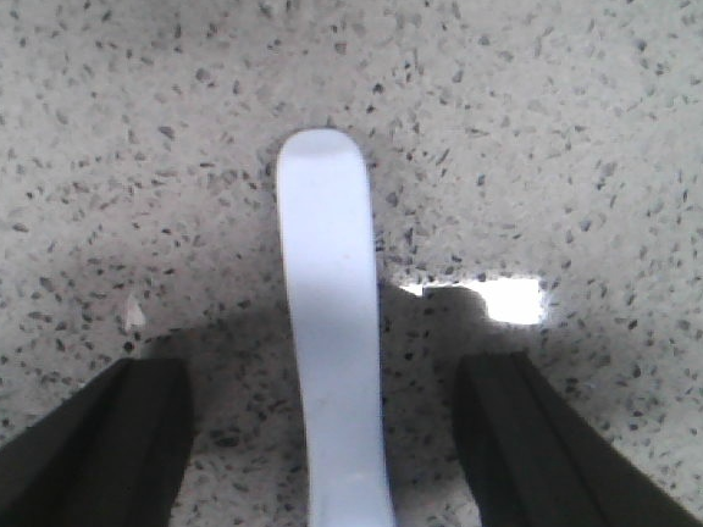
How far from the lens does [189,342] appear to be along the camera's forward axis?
0.428ft

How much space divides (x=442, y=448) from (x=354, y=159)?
69 millimetres

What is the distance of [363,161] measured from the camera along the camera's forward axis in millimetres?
118

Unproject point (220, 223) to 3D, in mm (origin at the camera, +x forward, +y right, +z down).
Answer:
(127, -28, -8)

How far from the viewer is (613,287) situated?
0.446 feet

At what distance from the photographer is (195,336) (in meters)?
0.130

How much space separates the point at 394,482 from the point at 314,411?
1.25 inches

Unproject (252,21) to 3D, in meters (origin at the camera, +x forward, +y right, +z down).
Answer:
(0.124, -0.021, -0.050)

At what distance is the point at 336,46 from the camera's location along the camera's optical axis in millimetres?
127

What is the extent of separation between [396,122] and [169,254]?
0.184 ft

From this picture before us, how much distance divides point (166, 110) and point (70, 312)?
4.8cm

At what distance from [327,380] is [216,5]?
3.14 inches

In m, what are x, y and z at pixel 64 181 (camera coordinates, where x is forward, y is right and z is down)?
(0.125, -0.060, -0.017)

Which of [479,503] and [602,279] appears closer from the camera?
[479,503]

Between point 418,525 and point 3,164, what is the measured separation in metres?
0.121

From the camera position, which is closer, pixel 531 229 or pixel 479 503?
pixel 479 503

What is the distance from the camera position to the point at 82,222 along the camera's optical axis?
0.412 feet

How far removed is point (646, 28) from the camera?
129 millimetres

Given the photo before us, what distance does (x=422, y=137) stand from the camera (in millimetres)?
131

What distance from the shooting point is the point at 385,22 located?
0.416ft
